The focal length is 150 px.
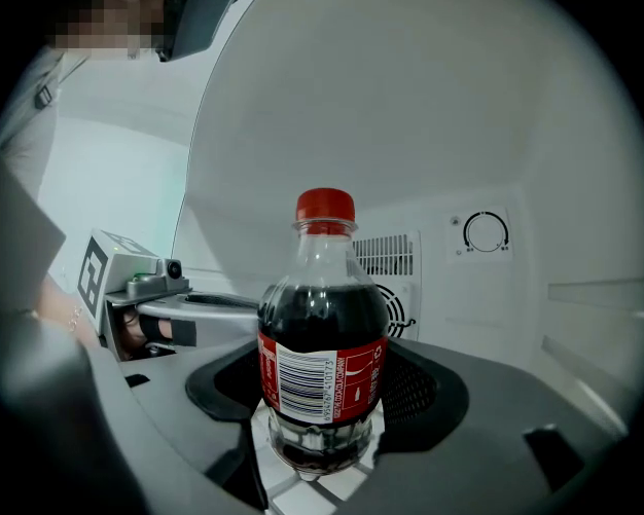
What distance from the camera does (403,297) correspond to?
15.6cm

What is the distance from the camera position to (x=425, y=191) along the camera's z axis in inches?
5.65

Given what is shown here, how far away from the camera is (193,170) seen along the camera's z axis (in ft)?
0.419

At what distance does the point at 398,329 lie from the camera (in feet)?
0.501

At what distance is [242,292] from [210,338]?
17.2cm

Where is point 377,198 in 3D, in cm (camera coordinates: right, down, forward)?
(6.7, -7.2, 17.8)

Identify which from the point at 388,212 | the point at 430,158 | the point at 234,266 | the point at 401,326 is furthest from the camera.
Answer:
the point at 234,266

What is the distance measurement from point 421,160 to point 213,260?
28.5cm

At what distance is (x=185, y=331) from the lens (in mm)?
73

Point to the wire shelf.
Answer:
[300, 495]

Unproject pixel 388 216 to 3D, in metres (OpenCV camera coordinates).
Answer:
(0.082, -0.051, 0.181)

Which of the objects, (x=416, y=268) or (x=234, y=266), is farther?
(x=234, y=266)

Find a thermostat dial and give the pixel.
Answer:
[486, 233]

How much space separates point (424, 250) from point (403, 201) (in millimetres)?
61

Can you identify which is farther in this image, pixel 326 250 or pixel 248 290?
pixel 248 290

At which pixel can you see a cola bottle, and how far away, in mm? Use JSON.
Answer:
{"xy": [324, 351], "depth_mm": 48}

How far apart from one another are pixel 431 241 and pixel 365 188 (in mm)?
92

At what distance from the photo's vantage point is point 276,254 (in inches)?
10.98

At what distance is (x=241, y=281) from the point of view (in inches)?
9.33

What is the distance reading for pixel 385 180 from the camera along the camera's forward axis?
0.148 meters
